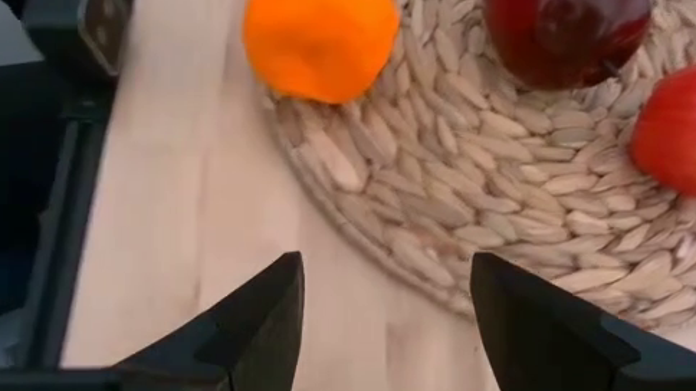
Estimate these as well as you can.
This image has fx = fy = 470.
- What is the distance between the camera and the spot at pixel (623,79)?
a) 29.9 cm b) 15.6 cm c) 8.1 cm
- a
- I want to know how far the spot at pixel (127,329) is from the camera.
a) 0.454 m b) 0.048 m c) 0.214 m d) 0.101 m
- c
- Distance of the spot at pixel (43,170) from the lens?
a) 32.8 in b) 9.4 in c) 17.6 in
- b
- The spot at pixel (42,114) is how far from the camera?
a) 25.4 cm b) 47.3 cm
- a
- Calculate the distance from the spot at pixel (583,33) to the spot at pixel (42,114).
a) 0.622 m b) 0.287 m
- b
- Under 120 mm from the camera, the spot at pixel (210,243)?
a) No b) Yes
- a
